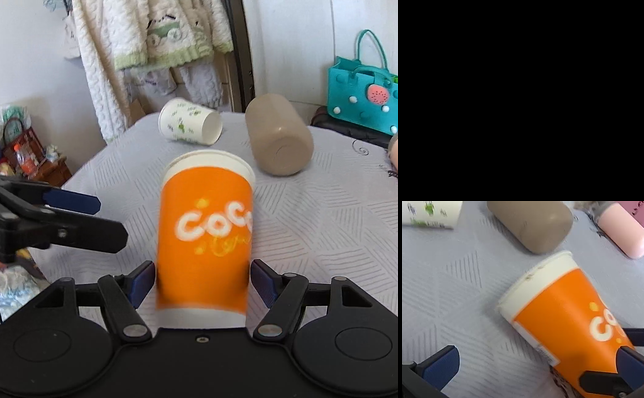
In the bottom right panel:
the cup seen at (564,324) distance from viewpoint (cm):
18.6
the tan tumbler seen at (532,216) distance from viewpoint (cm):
28.4
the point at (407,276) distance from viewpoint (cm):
23.0
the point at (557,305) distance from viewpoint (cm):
18.6
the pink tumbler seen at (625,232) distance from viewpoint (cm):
40.7
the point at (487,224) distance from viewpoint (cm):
33.2
